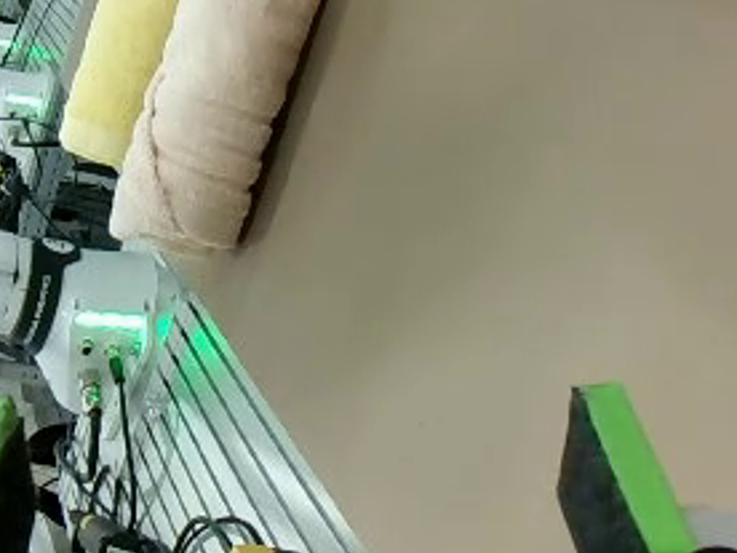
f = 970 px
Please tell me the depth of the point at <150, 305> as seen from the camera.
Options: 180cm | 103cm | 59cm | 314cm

103cm

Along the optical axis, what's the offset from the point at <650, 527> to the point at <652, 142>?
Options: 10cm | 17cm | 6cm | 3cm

17cm

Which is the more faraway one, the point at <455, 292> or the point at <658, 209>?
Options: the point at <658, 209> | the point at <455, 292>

the point at <455, 292>

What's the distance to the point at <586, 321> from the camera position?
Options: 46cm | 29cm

29cm

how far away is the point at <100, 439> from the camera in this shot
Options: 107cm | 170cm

107cm

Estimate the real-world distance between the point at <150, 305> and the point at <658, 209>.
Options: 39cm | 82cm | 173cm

82cm

